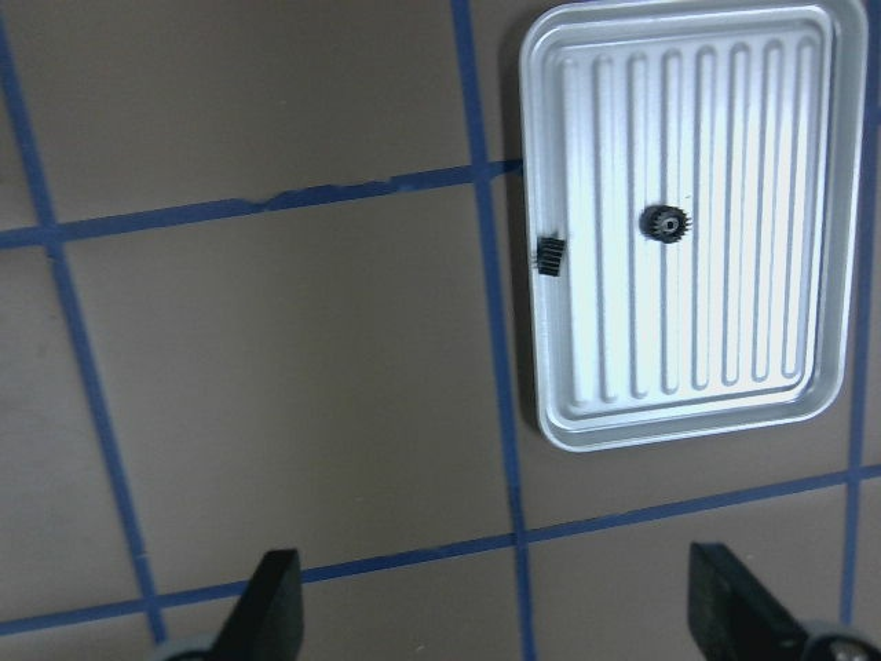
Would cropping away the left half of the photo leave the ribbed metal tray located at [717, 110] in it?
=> yes
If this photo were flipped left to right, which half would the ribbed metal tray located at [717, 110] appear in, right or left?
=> left
